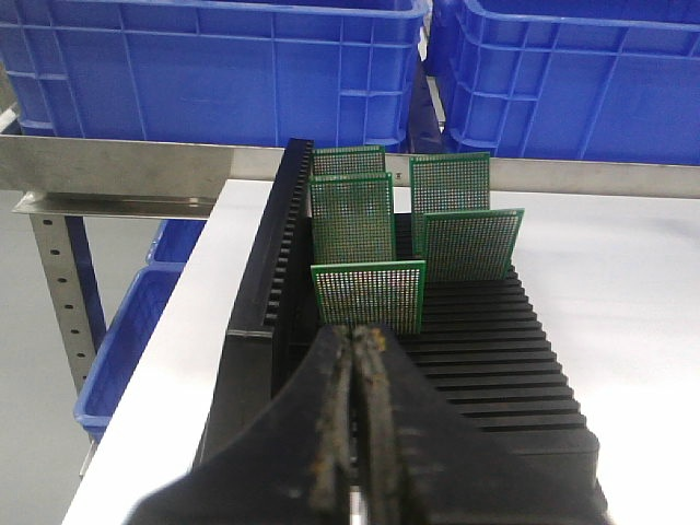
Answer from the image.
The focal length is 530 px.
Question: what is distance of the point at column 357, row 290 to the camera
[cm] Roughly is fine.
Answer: Approx. 30 cm

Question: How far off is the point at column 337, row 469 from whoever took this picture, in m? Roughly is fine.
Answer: Approx. 0.08 m

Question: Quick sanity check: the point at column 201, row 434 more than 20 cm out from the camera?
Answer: Yes

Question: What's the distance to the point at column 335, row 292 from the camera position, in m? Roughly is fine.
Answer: Approx. 0.30 m

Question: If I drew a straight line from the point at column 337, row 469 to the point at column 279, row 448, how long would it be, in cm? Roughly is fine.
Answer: Approx. 1 cm

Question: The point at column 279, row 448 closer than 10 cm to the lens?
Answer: Yes

